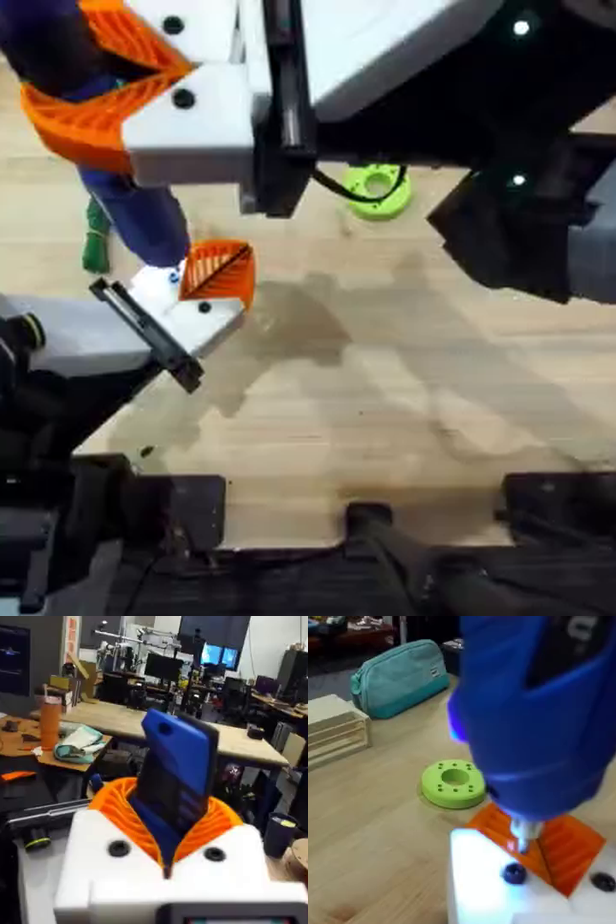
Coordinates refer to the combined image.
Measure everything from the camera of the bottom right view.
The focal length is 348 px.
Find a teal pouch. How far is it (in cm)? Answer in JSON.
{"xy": [400, 674], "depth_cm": 63.9}
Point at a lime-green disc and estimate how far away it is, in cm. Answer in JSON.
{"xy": [453, 783], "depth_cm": 47.7}
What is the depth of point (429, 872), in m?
0.360
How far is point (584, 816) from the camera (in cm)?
43.5
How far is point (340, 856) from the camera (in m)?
0.375
